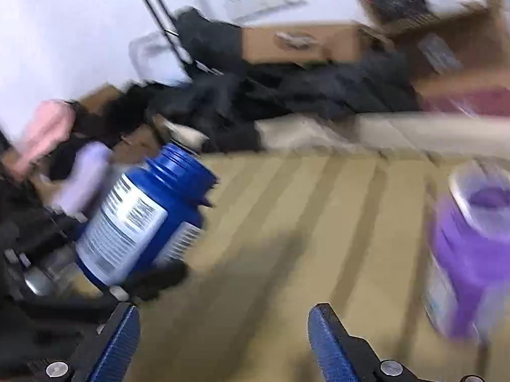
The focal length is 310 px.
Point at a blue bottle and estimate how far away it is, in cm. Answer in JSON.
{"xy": [149, 220], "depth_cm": 17.1}
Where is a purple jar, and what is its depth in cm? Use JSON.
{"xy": [482, 227], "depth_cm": 10.8}
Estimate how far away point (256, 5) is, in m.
0.74
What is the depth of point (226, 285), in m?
0.28
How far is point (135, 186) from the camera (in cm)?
17.3
